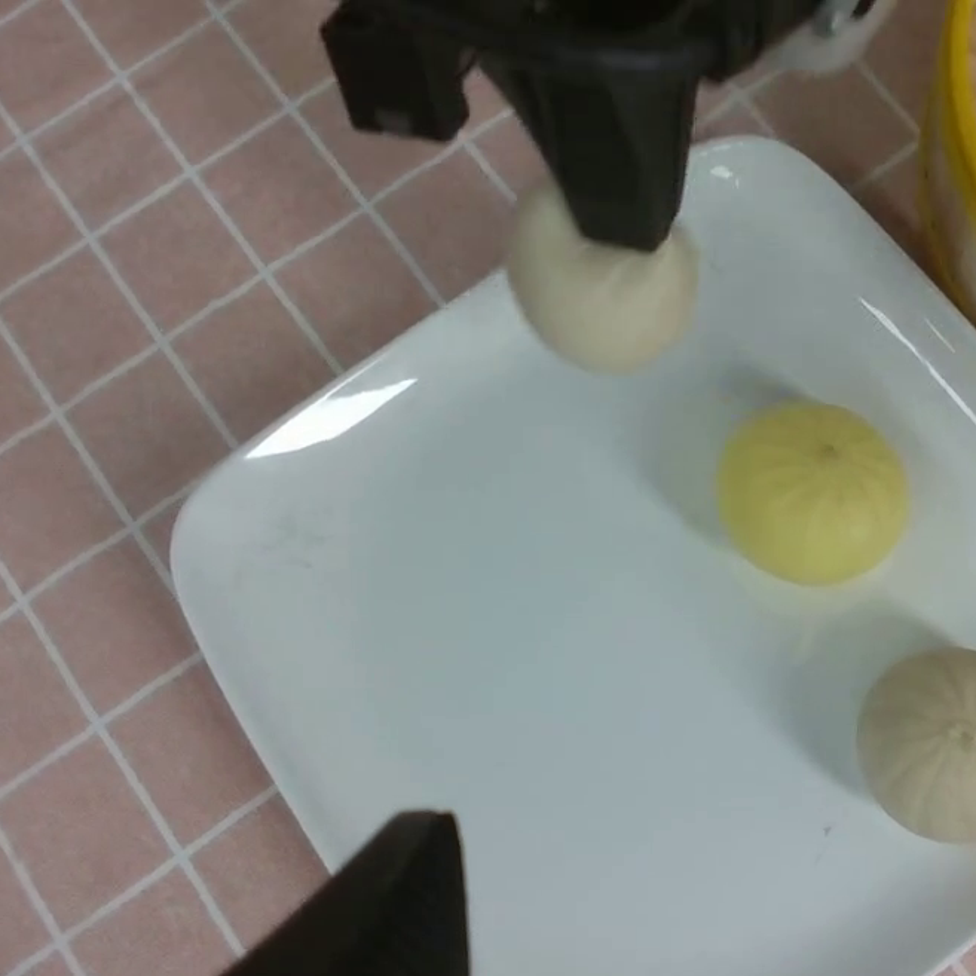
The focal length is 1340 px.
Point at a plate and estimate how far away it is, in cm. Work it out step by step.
Position in the image: (504, 649)
Opposite edges: (453, 303), (933, 970)
Size in pixels = √((933 − 453)² + (970 − 303)²) = 822 px
Real size ≈ 24.9 cm
Depth = focal length × real size ÷ size in pixels = 1340 × 24.9 ÷ 822 = 40.6 cm
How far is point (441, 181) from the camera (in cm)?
46.7
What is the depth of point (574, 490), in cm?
42.5
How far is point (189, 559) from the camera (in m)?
0.41
